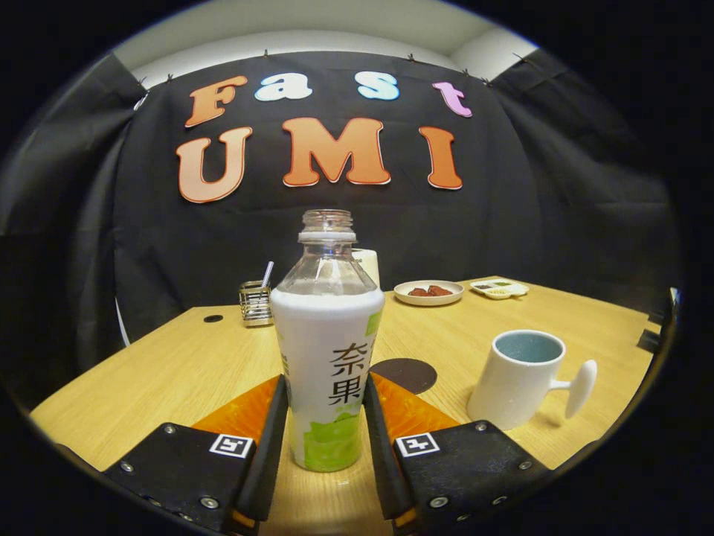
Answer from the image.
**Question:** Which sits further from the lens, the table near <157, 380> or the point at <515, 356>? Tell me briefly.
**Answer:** It's the table near <157, 380>.

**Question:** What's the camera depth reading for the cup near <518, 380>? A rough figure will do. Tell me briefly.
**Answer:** The camera is 12 cm from the cup near <518, 380>.

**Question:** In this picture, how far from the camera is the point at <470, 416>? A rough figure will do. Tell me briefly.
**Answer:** About 16 cm from the camera.

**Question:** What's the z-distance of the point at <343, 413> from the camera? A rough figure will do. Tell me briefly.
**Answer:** I'd estimate 11 cm.

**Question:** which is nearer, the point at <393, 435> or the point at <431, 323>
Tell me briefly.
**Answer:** Going with the point at <393, 435>.

